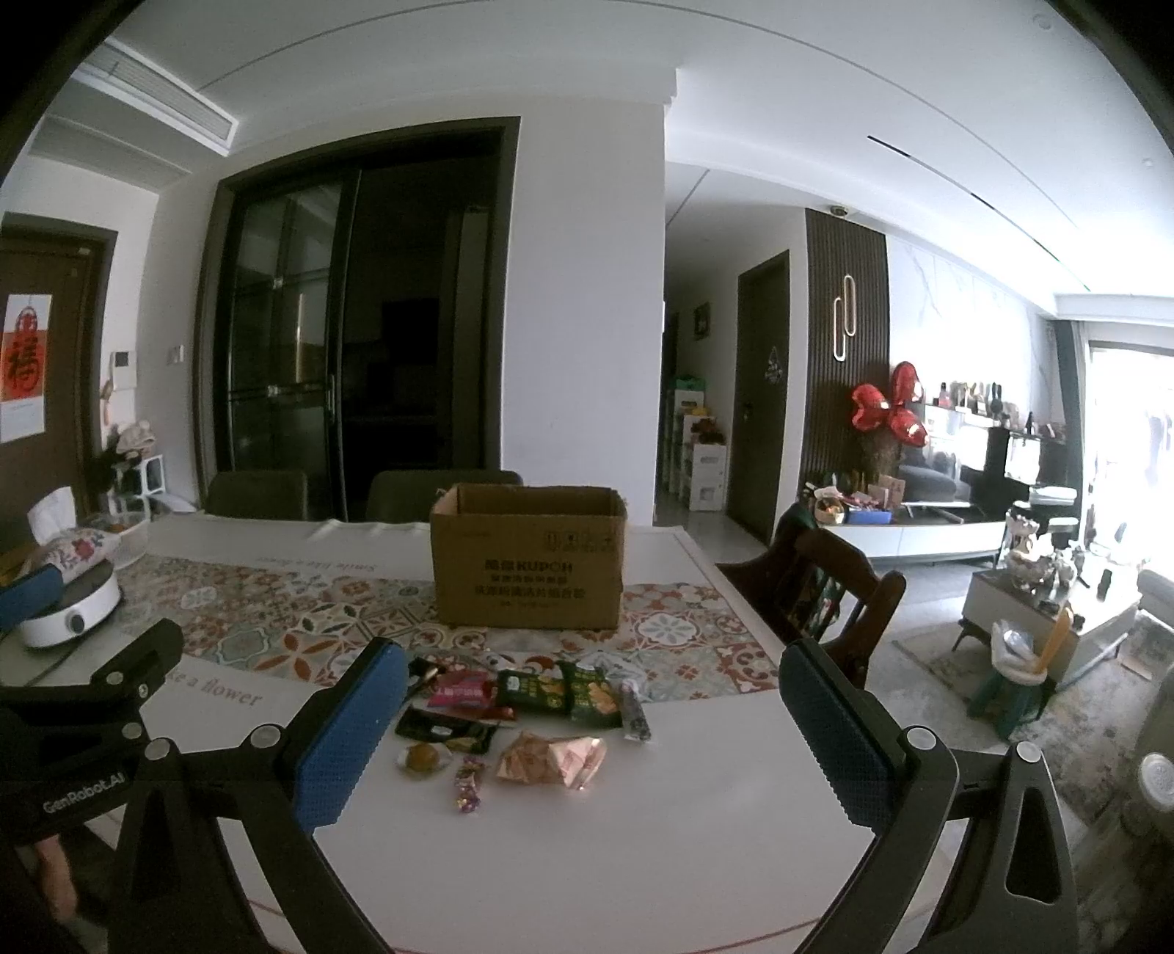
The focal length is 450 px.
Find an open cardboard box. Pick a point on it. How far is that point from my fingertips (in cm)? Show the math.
Where the fingertips would meet: pixel (598, 629), depth ~ 12.9 cm
Open cardboard box: pixel (527, 557), depth ~ 51.4 cm
Forward = object depth - fingertip depth = 51.4 - 12.9 = 38.5 cm
Right of the fingertips ~ -7.9 cm
Down from the fingertips ~ 2.3 cm
Straight-line distance = sqrt(forward**2 + right**2 + down**2) = sqrt(38.5**2 + (-7.9)**2 + 2.3**2) = 39.4 cm
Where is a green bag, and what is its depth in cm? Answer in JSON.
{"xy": [560, 692], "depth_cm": 40.2}
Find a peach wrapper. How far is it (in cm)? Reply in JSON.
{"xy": [551, 758], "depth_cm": 29.4}
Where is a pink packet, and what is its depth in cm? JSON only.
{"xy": [461, 692], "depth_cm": 38.0}
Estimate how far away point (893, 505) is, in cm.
237.2
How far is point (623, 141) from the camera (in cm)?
137.3
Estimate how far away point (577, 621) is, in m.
0.54
